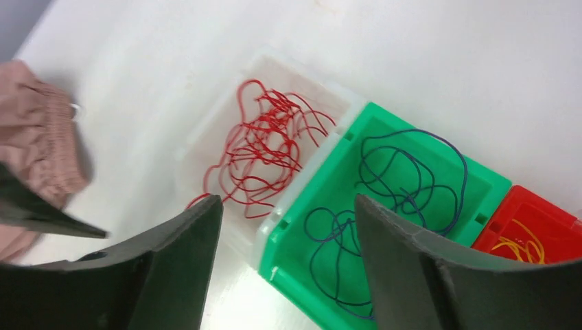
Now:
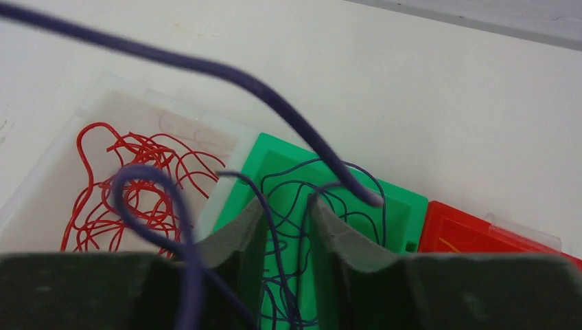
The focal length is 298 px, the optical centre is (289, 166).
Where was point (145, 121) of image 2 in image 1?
[284, 82]
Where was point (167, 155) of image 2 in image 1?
[294, 109]
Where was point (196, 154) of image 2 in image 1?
[315, 113]
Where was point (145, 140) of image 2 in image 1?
[281, 96]
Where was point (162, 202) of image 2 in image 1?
[284, 145]
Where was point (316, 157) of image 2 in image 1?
[412, 128]
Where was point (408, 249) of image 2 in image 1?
[477, 220]
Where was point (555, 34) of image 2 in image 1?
out of view
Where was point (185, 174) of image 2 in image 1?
[305, 126]
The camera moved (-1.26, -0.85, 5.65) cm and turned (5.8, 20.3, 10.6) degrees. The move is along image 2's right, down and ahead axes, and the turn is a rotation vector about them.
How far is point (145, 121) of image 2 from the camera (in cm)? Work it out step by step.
In image 1: (284, 82)
Lens distortion: small
Without the rotation = (284, 82) rotated by (-5.8, -20.3, -10.6) degrees = (161, 121)
Shift in x = 161 − 145 = 16 px
Pixels from centre = 161 − 289 = -128 px
Depth = (focal length × move right − pixels from centre × move ahead) ÷ shift = (298 × (-1.26) − (-128) × 5.65) ÷ 16 = (-375.48 − (-723.2)) ÷ 16 = 347.72 ÷ 16 = 21.7 cm
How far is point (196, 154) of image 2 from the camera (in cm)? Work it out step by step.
In image 1: (315, 113)
Lens distortion: small
Without the rotation = (315, 113) rotated by (-5.8, -20.3, -10.6) degrees = (200, 148)
Shift in y = 148 − 154 = -6 px, too small to triangulate
Estimated depth ≈ 24.7 cm
